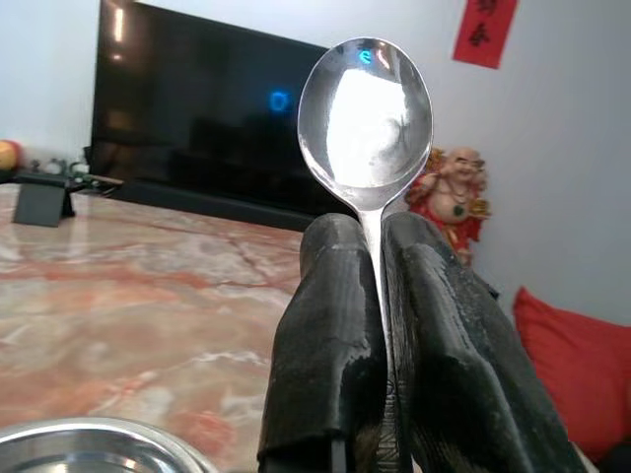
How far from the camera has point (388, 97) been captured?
119mm

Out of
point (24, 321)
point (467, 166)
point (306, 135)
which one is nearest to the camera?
point (306, 135)

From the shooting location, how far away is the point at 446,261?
7.2 cm

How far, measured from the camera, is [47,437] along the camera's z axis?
21.0cm

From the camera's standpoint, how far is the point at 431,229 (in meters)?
0.09

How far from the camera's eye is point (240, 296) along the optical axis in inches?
20.91

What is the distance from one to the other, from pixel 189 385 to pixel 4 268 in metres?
0.31

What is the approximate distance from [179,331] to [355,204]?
14.38 inches

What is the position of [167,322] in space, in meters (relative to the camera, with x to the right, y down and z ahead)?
(-0.162, 0.104, 0.434)

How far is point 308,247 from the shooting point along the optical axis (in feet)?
0.30

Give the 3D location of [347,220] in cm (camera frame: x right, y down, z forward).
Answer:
(0.8, -0.2, 9.5)

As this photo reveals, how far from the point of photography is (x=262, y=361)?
0.40m

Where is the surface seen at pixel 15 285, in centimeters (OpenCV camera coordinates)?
(-33.9, 6.5, 44.6)

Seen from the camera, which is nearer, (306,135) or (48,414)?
(306,135)

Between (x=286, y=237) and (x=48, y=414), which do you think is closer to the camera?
(x=48, y=414)

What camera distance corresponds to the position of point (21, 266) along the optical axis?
0.49 meters

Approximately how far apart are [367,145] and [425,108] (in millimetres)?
21

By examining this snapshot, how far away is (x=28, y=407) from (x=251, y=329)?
0.22 metres

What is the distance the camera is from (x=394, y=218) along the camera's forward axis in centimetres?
9.6

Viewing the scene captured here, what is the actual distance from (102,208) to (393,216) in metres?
0.86

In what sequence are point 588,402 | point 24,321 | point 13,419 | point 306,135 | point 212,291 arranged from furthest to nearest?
1. point 588,402
2. point 212,291
3. point 24,321
4. point 13,419
5. point 306,135

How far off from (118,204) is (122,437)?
0.74m

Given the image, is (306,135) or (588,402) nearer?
(306,135)
